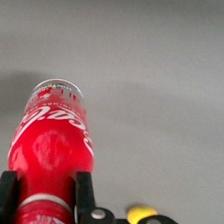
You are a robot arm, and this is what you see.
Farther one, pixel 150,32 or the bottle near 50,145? Pixel 150,32.
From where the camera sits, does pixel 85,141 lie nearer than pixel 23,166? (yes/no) No.
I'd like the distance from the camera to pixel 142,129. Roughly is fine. Roughly 0.43 metres.
